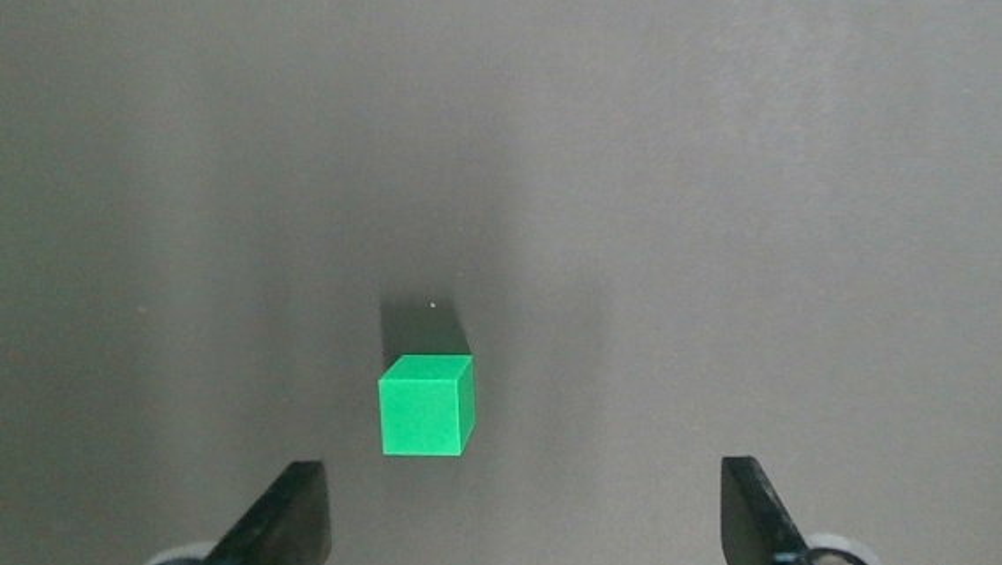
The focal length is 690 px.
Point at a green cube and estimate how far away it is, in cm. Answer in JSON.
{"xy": [426, 389], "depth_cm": 29.6}
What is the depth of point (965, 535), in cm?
33.2
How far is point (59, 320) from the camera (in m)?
0.340
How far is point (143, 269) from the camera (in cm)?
33.4
